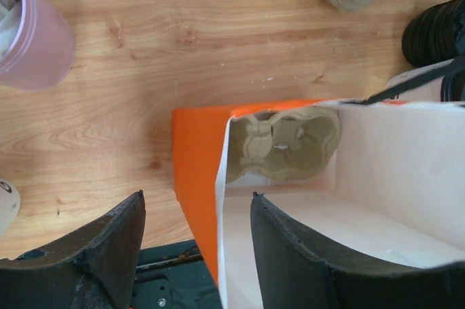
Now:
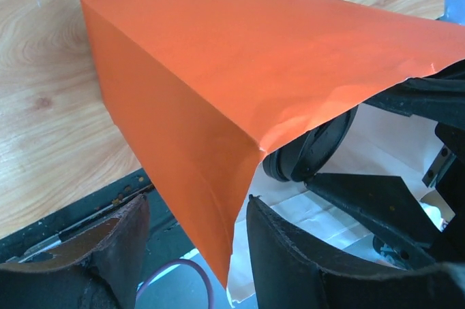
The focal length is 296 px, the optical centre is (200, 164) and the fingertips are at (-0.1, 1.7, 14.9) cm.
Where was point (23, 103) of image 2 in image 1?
[141, 162]
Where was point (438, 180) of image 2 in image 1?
out of view
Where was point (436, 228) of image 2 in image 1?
out of view
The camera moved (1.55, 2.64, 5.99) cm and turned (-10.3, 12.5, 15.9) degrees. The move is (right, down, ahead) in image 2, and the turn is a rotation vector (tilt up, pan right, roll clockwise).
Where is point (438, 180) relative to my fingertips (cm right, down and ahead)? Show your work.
Match in image 1: out of view, so can't triangulate
Depth by eye: about 20.7 cm
Right of the camera: about 16.9 cm
Down from the camera: about 1.1 cm
Offset = (right, down, depth) - fingertips = (16.9, 1.1, 20.7) - (-0.1, 1.7, 14.9) = (17.0, -0.6, 5.8) cm
Would closing now pinch that exact spot? no
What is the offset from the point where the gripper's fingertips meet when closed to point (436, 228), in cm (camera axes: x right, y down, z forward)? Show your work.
Match in image 1: out of view, so can't triangulate
Depth by eye: about 19.2 cm
Right of the camera: about 15.6 cm
Down from the camera: about 4.2 cm
Offset = (right, down, depth) - fingertips = (15.6, 4.2, 19.2) - (-0.1, 1.7, 14.9) = (15.7, 2.5, 4.3) cm
Would closing now pinch that exact spot? no
